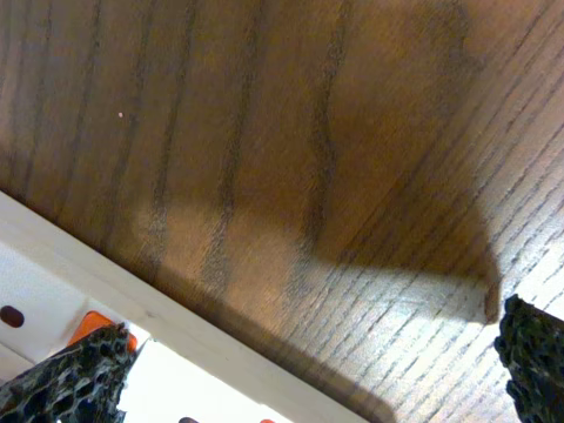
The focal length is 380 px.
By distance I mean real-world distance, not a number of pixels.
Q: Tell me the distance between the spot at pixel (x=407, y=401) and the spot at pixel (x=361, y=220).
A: 0.061 m
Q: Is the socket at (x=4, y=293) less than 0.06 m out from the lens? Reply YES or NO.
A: NO
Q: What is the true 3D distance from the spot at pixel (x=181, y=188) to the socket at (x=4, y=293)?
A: 0.053 m
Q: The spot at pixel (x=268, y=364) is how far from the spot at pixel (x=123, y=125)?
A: 0.081 m
